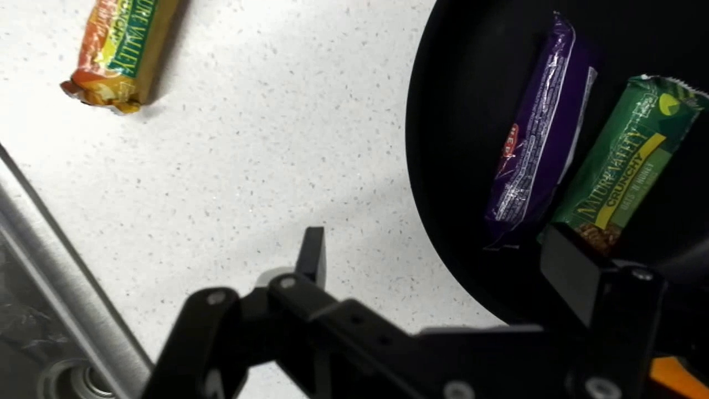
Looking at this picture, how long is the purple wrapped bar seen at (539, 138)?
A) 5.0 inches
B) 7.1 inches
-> A
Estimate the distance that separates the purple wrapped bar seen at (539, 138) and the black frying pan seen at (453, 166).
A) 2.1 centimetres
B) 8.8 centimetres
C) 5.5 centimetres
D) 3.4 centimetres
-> C
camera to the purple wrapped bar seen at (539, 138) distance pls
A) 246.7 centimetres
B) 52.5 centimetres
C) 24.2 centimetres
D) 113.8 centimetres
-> C
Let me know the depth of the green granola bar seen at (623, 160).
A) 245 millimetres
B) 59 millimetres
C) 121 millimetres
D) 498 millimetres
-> A
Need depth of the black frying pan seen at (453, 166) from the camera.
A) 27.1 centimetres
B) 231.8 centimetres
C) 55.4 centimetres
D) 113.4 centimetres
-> A
